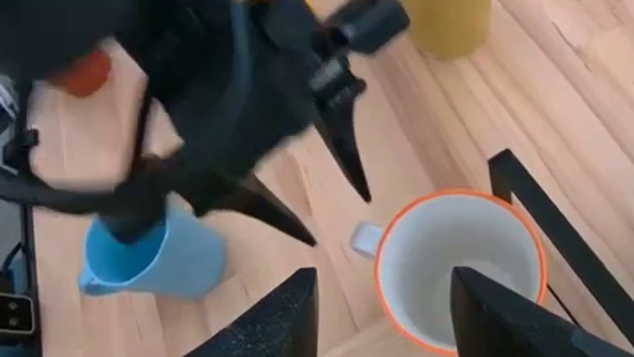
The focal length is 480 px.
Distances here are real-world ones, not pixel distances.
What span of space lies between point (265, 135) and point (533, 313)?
0.133m

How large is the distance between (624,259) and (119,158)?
53.6 cm

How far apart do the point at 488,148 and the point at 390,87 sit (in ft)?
0.395

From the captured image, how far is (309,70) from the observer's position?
0.610ft

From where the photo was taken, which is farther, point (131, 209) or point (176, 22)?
point (131, 209)

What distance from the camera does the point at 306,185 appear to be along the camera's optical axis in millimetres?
469

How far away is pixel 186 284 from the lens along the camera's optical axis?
1.409ft

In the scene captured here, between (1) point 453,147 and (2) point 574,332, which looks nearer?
(2) point 574,332

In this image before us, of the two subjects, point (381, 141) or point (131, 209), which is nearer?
point (131, 209)

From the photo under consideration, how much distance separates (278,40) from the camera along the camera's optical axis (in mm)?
179

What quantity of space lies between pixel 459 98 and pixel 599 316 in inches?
8.72

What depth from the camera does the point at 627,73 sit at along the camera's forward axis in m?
0.390

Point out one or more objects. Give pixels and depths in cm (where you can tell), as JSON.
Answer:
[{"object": "orange-rimmed mug", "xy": [422, 262]}, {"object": "dark frame rail", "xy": [568, 253], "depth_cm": 19.1}]

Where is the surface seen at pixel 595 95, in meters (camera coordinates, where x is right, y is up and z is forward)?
(0.236, 0.070, 0.393)

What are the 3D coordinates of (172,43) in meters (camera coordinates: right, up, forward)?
(-0.061, 0.057, 0.209)

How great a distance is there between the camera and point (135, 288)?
0.394 metres

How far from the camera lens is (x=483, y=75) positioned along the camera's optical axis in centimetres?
44.2

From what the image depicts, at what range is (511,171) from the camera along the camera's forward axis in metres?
0.216
